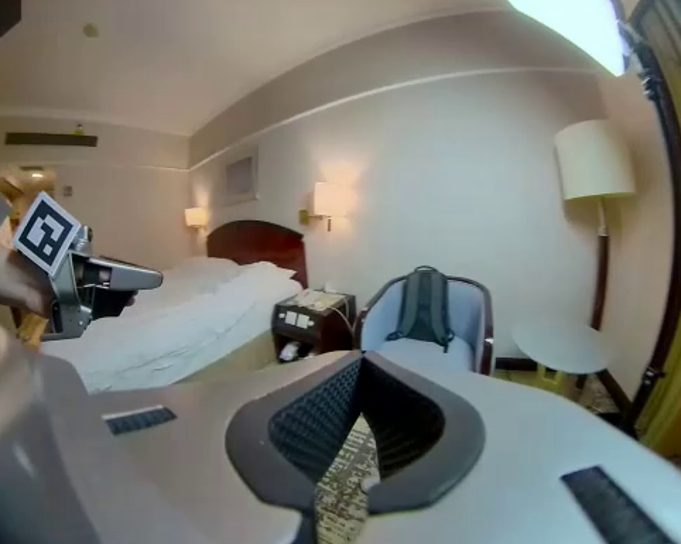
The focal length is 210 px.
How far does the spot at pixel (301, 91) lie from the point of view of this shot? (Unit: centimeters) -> 168.0
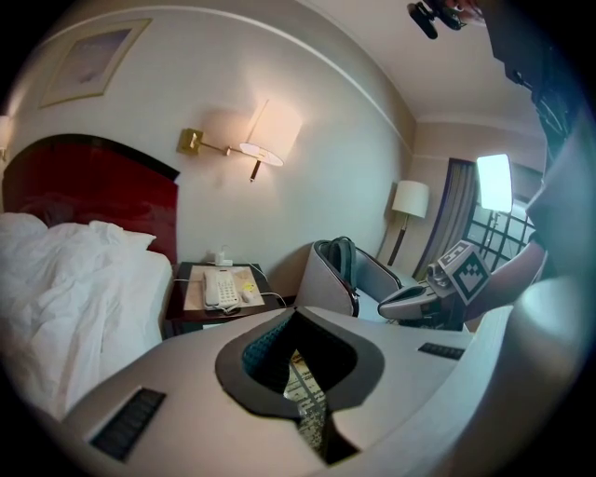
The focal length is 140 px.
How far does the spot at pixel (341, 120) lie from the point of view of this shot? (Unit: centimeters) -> 92.3
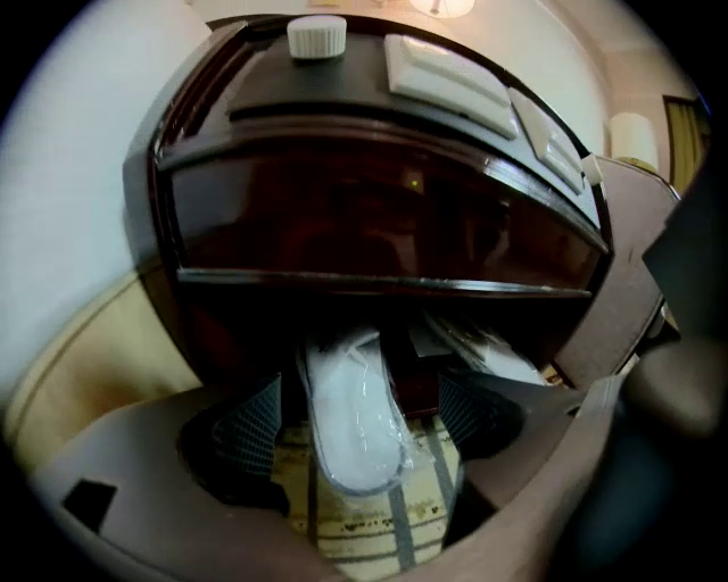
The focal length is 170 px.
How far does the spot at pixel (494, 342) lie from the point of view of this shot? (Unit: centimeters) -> 23.9
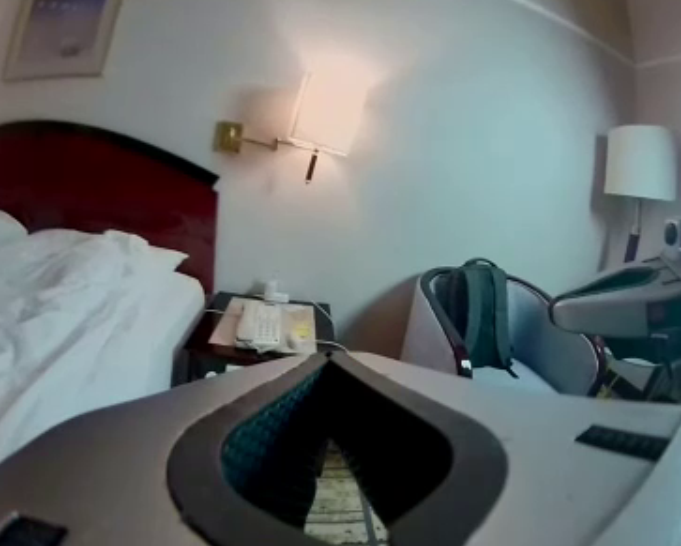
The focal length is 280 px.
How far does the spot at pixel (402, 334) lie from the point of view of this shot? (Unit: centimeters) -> 148.6
